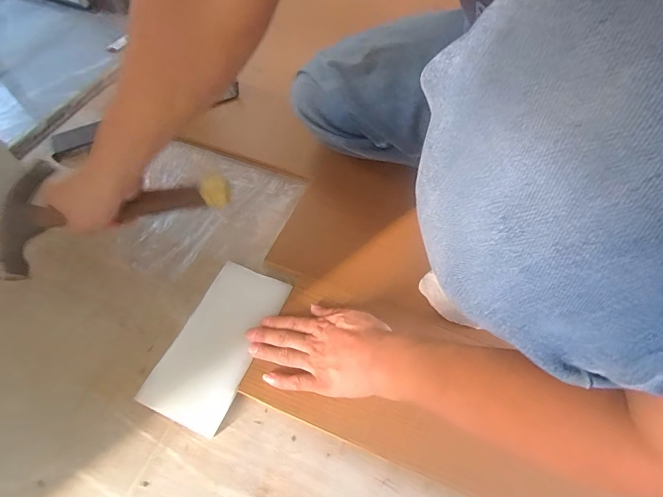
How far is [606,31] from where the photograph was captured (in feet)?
0.275

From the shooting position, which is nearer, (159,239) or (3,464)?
(3,464)

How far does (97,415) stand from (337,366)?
0.945 feet

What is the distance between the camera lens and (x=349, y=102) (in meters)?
0.499

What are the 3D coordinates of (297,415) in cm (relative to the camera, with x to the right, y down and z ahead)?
(-3.7, 18.9, 43.6)

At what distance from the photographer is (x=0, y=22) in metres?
0.953

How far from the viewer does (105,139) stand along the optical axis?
40.5 centimetres

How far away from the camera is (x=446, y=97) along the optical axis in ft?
0.405

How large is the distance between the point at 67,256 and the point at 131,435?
0.971 feet

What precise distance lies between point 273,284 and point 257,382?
0.131 meters

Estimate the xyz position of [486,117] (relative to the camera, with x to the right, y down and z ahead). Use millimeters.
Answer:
(44, -37, 107)

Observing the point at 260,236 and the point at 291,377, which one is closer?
the point at 291,377

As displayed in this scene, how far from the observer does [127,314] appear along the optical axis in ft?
1.748

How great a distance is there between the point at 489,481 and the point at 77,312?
55.8 centimetres

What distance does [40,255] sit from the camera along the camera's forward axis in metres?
0.594

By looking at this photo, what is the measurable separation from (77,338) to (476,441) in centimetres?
51.3

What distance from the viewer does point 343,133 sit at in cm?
53.2

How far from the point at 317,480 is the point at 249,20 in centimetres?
46.3

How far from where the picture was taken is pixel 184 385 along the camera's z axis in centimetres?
45.7

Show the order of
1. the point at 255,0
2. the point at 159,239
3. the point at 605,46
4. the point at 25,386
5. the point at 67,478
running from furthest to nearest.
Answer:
the point at 159,239
the point at 25,386
the point at 67,478
the point at 255,0
the point at 605,46

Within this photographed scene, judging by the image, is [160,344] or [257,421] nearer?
[257,421]

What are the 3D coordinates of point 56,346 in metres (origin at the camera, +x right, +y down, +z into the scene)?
(-0.355, 0.127, 0.518)

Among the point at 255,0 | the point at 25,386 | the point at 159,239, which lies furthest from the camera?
the point at 159,239
